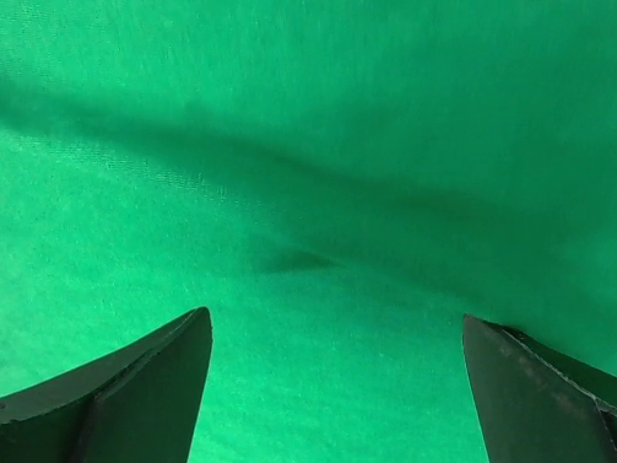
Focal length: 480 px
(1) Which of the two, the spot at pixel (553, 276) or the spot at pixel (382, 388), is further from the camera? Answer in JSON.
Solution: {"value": "spot at pixel (382, 388)"}
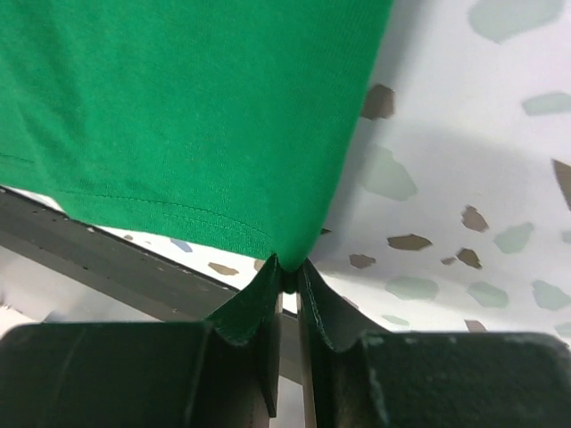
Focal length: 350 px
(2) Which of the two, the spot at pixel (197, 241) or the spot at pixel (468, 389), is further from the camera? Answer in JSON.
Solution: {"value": "spot at pixel (197, 241)"}
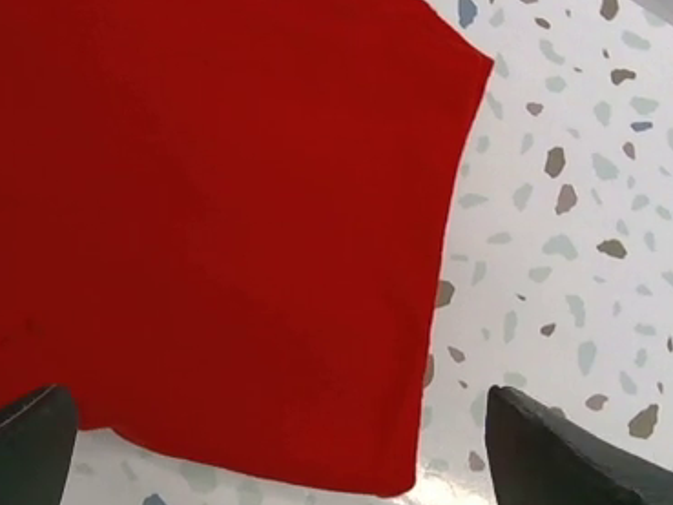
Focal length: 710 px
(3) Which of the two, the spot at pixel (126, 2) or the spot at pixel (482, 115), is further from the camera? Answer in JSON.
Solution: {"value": "spot at pixel (482, 115)"}
